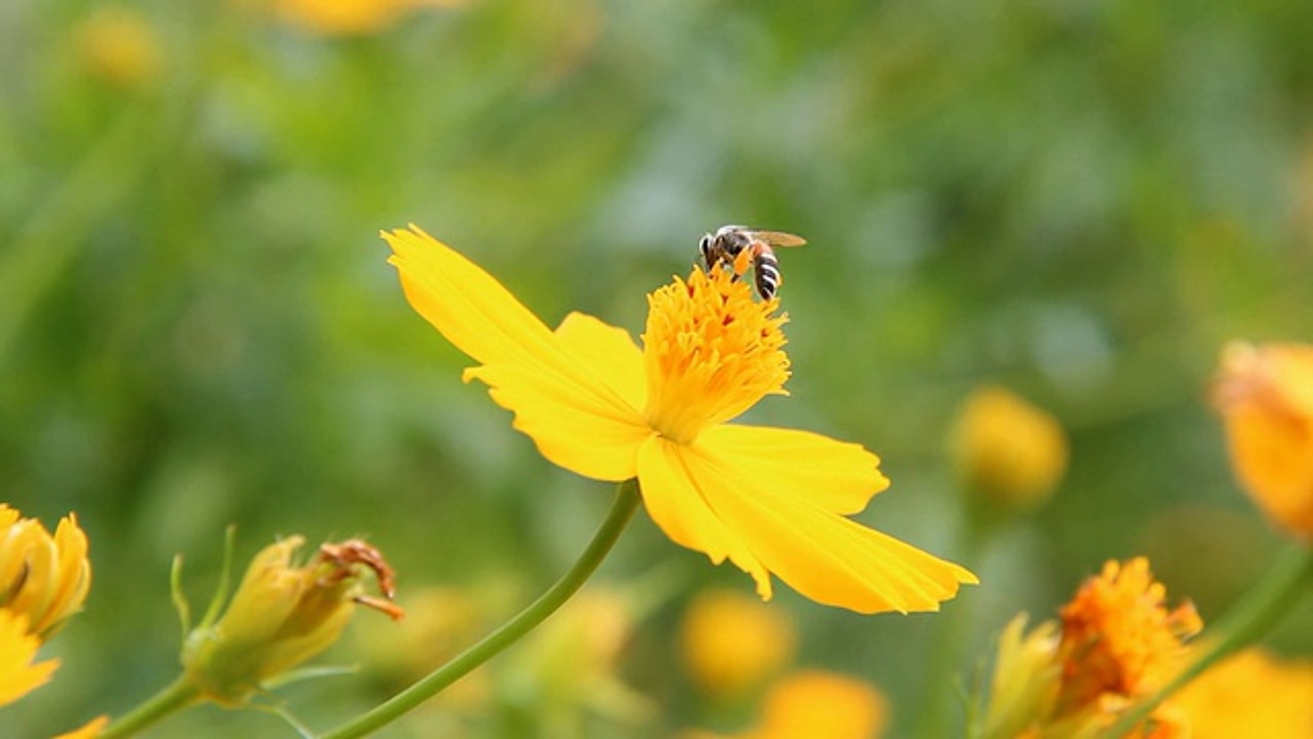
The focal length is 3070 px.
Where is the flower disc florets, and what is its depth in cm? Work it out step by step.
Location: (710, 352)
Edge pixels: (673, 440), (745, 253)
Size in the image = sqrt((745 - 673)**2 + (440 - 253)**2) = 200 px
True size ~ 1.7 cm
Distance = focal length * true size / size in the image = 3070 * 1.7 / 200 = 26.1 cm
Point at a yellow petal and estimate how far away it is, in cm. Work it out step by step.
Location: (817, 540)
Edge pixels: (682, 460), (938, 604)
Size in the image = sqrt((938 - 682)**2 + (604 - 460)**2) = 294 px
True size ~ 2.3 cm
Distance = focal length * true size / size in the image = 3070 * 2.3 / 294 = 24.0 cm
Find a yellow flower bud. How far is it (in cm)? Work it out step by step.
Location: (282, 616)
Edge pixels: (191, 682), (376, 551)
Size in the image = sqrt((376 - 191)**2 + (682 - 551)**2) = 227 px
True size ~ 1.7 cm
Distance = focal length * true size / size in the image = 3070 * 1.7 / 227 = 23.0 cm
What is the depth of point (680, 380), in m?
0.257
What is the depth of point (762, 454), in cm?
26.1
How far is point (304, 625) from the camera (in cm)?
23.8
